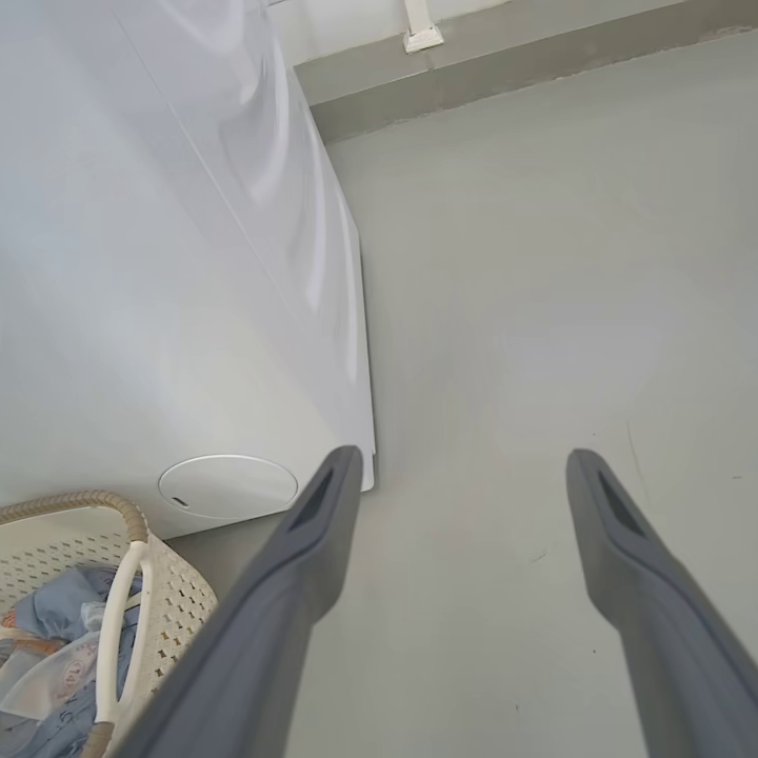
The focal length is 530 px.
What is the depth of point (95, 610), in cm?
38.6
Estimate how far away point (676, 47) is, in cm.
89.9
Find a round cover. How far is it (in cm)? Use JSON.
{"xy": [227, 485], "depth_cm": 41.6}
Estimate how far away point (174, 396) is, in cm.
32.7
